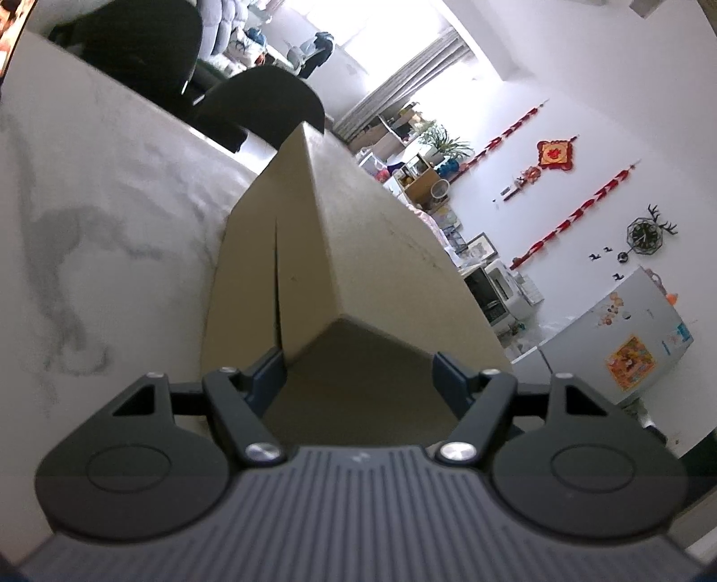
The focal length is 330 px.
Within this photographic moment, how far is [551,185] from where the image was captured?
241.7 centimetres

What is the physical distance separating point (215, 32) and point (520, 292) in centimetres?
258.7

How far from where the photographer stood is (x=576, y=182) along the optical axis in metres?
2.253

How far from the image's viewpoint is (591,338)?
4.258 ft

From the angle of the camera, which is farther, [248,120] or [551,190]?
[551,190]

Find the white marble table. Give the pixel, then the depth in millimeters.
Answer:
(112, 223), 236 millimeters

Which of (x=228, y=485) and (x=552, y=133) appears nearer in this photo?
(x=228, y=485)

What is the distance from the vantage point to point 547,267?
2.196 meters

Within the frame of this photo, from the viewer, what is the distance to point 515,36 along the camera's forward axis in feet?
8.256

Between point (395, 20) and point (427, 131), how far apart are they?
1878 mm

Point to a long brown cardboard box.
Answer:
[358,250]

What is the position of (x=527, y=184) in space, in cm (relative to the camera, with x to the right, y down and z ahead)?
(146.7, -82.6, 260.6)

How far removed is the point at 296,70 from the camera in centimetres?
346.2

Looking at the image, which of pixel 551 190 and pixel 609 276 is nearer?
pixel 609 276

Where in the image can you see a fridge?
(628, 340)

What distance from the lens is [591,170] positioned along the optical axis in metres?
2.166

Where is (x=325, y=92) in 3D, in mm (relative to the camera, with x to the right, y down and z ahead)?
(-496, -2610, 4171)

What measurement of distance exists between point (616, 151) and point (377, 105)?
3.274 metres

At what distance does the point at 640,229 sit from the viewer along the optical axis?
1.672 m

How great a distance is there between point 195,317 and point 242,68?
2.625 m
